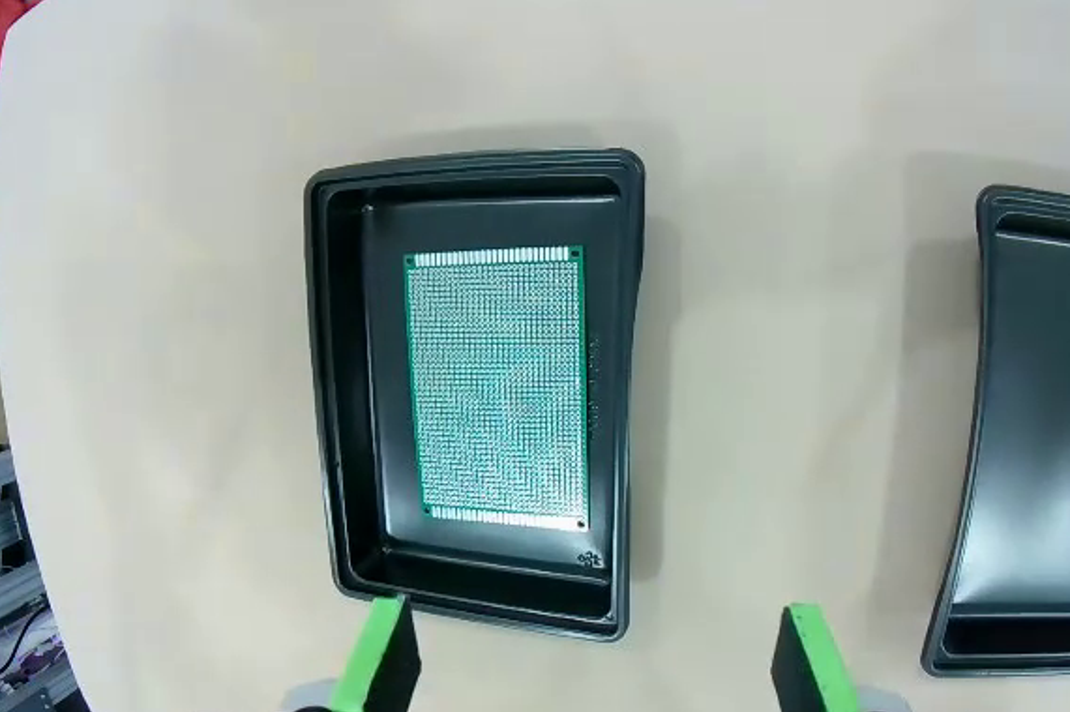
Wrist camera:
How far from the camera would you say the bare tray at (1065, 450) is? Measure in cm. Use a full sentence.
Measured from the camera, the bare tray at (1065, 450) is 23.2 centimetres away.
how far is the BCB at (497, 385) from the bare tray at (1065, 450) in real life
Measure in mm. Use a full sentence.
The distance from the bare tray at (1065, 450) to the BCB at (497, 385) is 246 millimetres.
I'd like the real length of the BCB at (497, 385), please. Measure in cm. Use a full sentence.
Taking its longest dimension, the BCB at (497, 385) measures about 12.0 centimetres.
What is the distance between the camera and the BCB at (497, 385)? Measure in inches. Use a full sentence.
Measured from the camera, the BCB at (497, 385) is 11.1 inches away.
